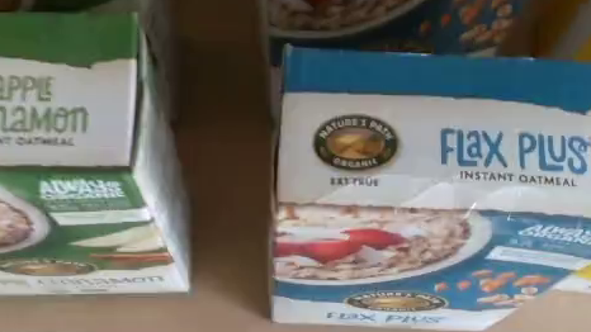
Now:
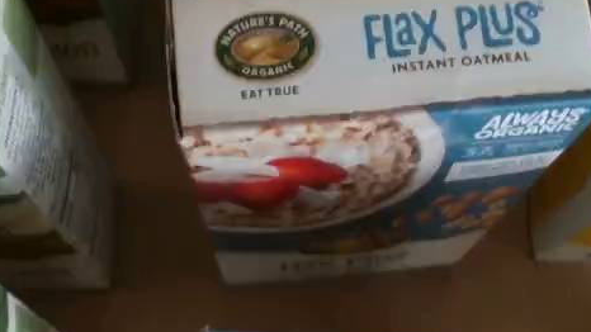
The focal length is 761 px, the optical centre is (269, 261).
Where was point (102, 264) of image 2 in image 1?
[171, 92]
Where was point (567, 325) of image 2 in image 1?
hidden
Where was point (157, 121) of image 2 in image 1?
out of view
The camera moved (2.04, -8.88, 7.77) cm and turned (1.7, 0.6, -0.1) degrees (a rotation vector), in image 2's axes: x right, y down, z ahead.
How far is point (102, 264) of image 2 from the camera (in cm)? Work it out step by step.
Match in image 1: (171, 92)
Lens distortion: small
With the camera's turn undone = (171, 92) rotated by (-1.7, -0.6, 0.1) degrees = (164, 115)
Parallax in y = 115 - 264 = -149 px
Pixels from centre = 115 - 261 = -146 px
Depth = (focal length * move down - pixels from centre * move ahead) / parallax = (761 * (-8.88) - (-146) * 7.77) / (-149) = (-6757.68 - (-1134.42)) / (-149) = -5623.26 / (-149) = 37.7 cm
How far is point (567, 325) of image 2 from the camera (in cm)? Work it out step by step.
Match in image 1: hidden, so can't triangulate
Depth: about 40.5 cm
